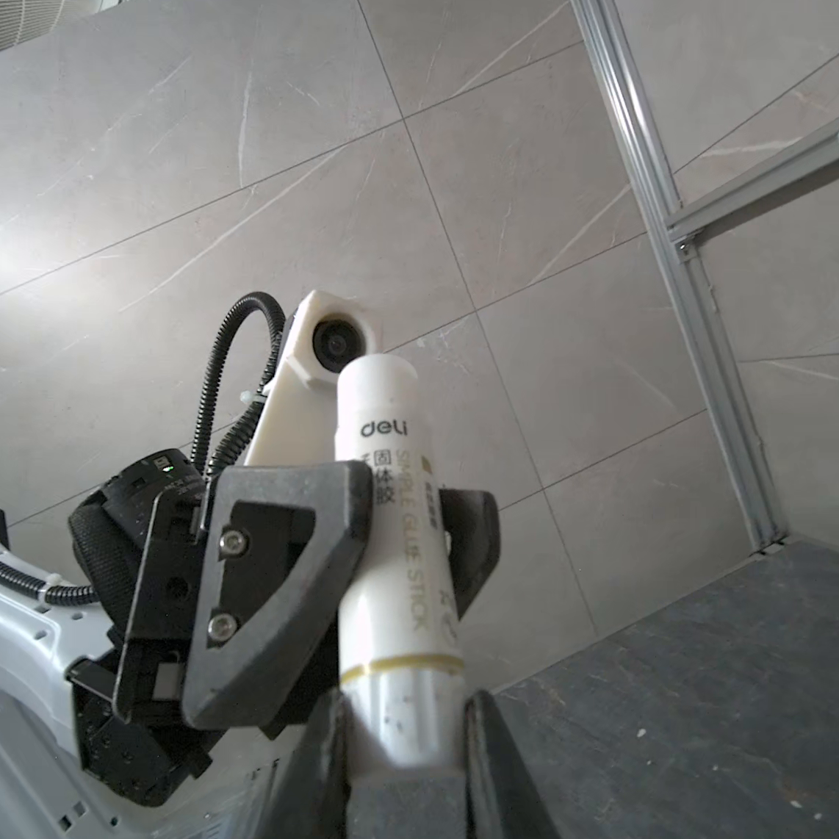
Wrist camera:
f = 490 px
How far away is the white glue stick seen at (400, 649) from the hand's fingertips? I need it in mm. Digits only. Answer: 15
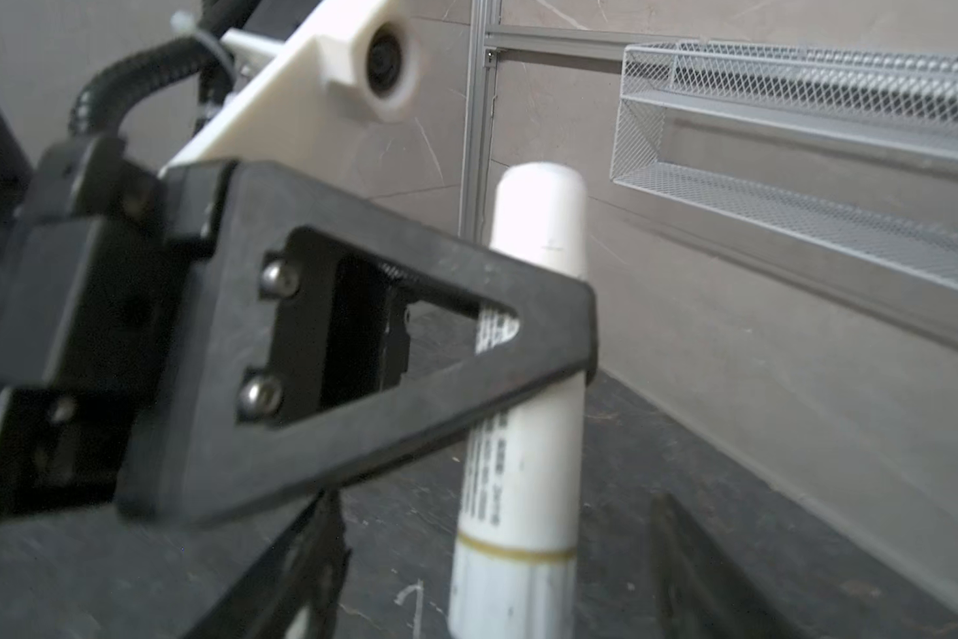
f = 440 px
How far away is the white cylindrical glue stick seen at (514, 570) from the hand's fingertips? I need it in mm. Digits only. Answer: 18
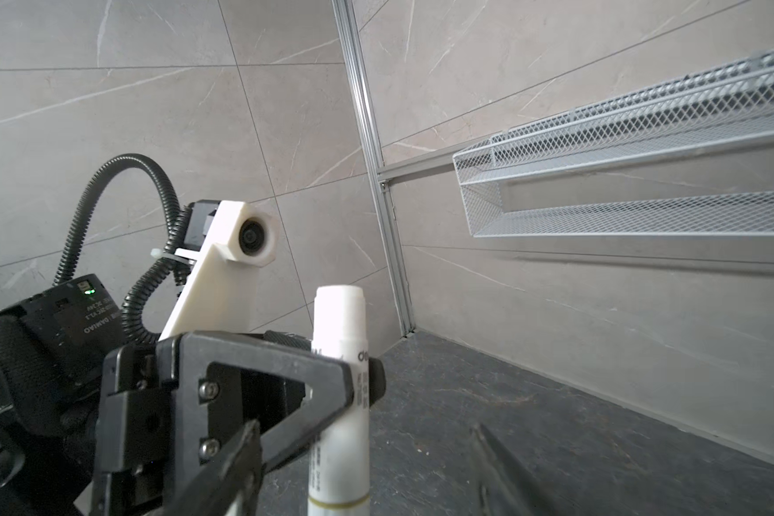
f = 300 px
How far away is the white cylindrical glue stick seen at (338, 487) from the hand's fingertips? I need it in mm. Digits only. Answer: 29
